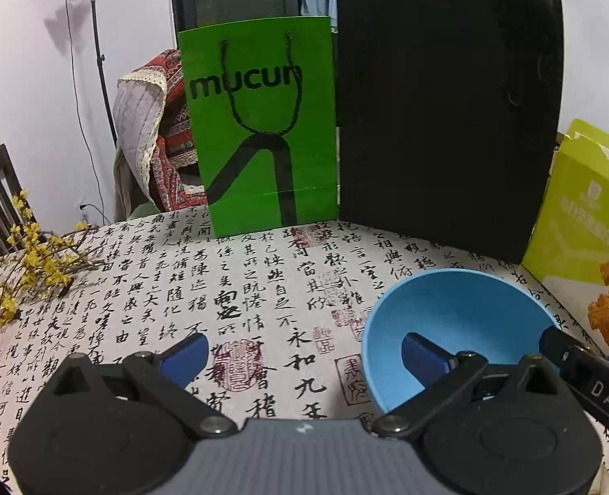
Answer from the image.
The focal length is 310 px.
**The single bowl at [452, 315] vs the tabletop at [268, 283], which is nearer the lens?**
Of the single bowl at [452, 315] and the tabletop at [268, 283], the one in front from the camera's view is the single bowl.

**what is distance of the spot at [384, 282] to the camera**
Seen from the camera, the spot at [384, 282] lies at a depth of 31.9 cm.

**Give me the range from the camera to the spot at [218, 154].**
Measured from the camera, the spot at [218, 154] is 35.0 cm away.

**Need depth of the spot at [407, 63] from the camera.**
From the lens, the spot at [407, 63] is about 27.3 cm away.

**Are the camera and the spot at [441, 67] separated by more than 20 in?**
No.

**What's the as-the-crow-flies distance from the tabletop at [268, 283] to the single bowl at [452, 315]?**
As the crow flies, the tabletop at [268, 283] to the single bowl at [452, 315] is 19.2 cm.

